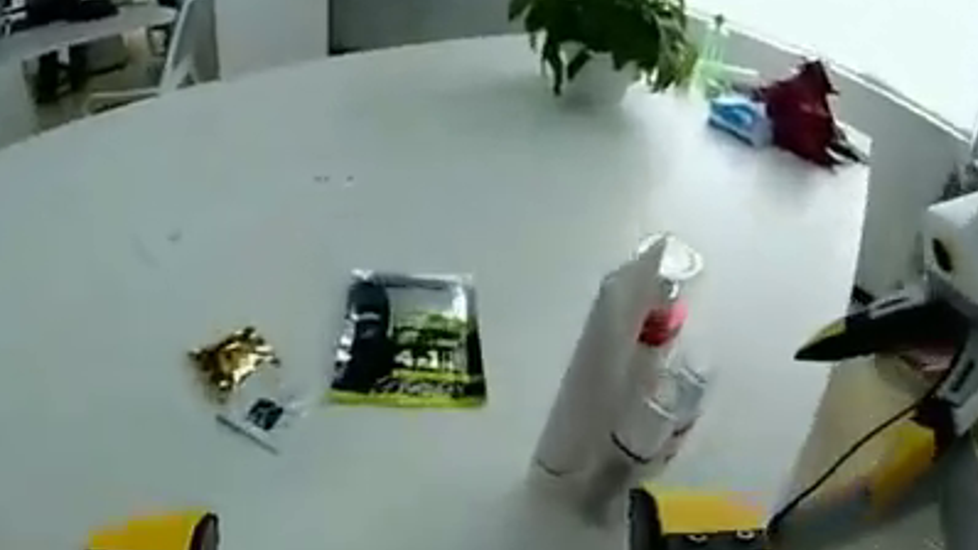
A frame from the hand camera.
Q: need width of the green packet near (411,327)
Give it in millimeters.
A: Close to 117 mm.
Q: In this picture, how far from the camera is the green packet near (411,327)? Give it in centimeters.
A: That's 43.9 cm.
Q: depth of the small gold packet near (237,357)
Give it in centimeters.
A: 40.5 cm, roughly.
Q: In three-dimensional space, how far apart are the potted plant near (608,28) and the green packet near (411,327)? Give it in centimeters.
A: I'd say 73.8 cm.
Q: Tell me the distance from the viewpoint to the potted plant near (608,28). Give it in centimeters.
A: Depth: 85.3 cm.
